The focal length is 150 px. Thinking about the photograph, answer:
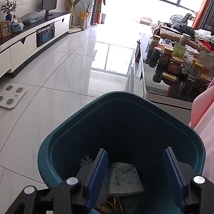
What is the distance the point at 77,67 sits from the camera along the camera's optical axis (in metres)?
1.59

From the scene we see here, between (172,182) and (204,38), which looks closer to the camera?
(172,182)

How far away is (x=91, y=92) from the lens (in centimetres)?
130.2

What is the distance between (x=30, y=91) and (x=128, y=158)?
1.20 m

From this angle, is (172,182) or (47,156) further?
(47,156)

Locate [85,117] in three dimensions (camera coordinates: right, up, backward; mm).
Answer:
(-29, -14, -203)

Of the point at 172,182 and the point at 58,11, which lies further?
the point at 58,11

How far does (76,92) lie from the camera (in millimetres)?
1274

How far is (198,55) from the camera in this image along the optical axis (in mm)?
927

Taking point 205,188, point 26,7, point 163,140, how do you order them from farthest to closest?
1. point 26,7
2. point 163,140
3. point 205,188

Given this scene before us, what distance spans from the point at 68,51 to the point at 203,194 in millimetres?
2058

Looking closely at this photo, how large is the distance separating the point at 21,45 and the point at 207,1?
3619 mm

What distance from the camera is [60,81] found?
4.505 feet

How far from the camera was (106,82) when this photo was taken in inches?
57.71

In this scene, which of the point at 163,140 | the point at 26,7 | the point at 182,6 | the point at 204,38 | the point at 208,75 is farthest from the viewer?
the point at 182,6

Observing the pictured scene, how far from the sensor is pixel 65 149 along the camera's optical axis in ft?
0.62

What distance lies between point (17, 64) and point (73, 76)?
642mm

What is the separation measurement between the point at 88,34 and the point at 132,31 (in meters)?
1.23

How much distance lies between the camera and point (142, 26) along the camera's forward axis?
12.655 feet

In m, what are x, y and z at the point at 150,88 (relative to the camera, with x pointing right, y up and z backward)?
(0.218, 0.096, -0.742)

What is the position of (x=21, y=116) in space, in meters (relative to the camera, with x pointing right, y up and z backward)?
(-0.638, -0.064, -0.991)

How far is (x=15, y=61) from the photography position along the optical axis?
4.252 ft

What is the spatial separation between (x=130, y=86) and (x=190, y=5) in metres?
4.21
